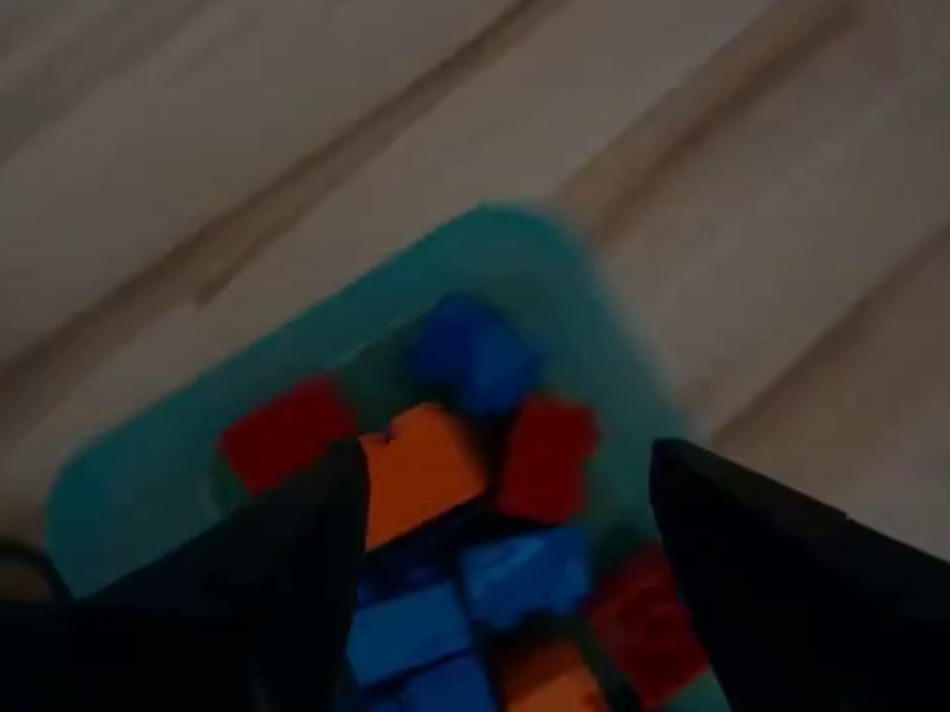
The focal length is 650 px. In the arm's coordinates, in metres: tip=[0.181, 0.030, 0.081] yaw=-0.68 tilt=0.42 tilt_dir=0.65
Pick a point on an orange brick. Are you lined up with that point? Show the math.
Orange brick: at (425, 465)
Where the gripper would land: (479, 446)
Offset right in the image ≈ -0.013 m
Offset up in the image ≈ -0.003 m
Image right, in the arm's axes = (cos(yaw), sin(yaw)) = (cos(-0.68), sin(-0.68)) = (0.778, -0.629)
Image up, in the arm's axes = (-sin(yaw), cos(yaw)) = (0.629, 0.778)
Move = offset right × image right + offset up × image up = -0.013 × (0.778, -0.629) + (-0.003) × (0.629, 0.778) = (-0.012, 0.006) m
Target = tip + move = (0.181, 0.030) + (-0.012, 0.006) = (0.169, 0.036) m
Length of the move = √((-0.012)² + 0.006²) = 0.013 m
Lined up (within 0.02 m)? 0.013 < 0.02, so yes
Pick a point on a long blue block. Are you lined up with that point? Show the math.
Long blue block: at (411, 631)
Where the gripper would land: (479, 446)
Offset right in the image ≈ -0.016 m
Offset up in the image ≈ -0.049 m
Image right, in the arm's axes = (cos(yaw), sin(yaw)) = (cos(-0.68), sin(-0.68)) = (0.778, -0.629)
Image up, in the arm's axes = (-sin(yaw), cos(yaw)) = (0.629, 0.778)
Move = offset right × image right + offset up × image up = -0.016 × (0.778, -0.629) + (-0.049) × (0.629, 0.778) = (-0.043, -0.028) m
Target = tip + move = (0.181, 0.030) + (-0.043, -0.028) = (0.138, 0.002) m
Length of the move = √((-0.043)² + (-0.028)²) = 0.051 m
Lined up (within 0.02 m)? 0.051 ≥ 0.02, so no
